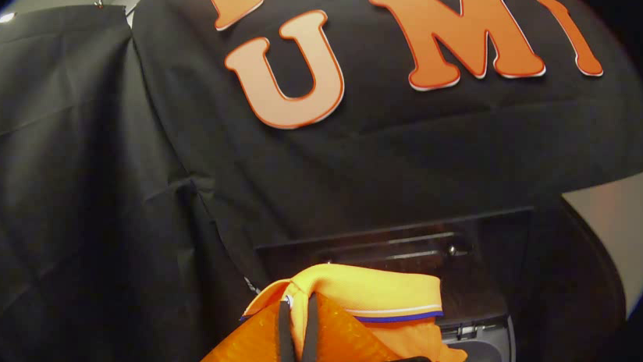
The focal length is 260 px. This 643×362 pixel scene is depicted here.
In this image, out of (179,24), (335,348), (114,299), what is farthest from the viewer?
(179,24)

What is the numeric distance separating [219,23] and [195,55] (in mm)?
154

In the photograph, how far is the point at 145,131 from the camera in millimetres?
664

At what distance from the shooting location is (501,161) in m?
0.531

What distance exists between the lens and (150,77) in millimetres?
672

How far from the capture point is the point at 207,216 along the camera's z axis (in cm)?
81.0

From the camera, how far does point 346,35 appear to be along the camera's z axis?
544 mm

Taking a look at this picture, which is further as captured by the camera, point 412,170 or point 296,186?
point 296,186

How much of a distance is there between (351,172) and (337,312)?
0.604 meters

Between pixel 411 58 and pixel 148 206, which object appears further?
pixel 148 206

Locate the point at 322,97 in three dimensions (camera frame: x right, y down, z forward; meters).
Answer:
(0.007, -0.253, 0.641)

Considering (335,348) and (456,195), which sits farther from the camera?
(456,195)

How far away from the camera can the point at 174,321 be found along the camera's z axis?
0.627m

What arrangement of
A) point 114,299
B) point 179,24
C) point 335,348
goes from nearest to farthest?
1. point 335,348
2. point 114,299
3. point 179,24

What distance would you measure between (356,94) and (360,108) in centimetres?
4.5

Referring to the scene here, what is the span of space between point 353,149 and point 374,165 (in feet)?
0.240

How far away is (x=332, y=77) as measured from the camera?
60.8 cm

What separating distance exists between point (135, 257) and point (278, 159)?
22.41 inches

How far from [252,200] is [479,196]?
709 millimetres

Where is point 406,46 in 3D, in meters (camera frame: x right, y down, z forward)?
(0.211, -0.370, 0.508)

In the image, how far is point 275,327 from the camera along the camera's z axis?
0.097 m

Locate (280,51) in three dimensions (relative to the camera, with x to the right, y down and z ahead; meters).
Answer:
(-0.103, -0.413, 0.618)

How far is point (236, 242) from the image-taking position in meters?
0.836
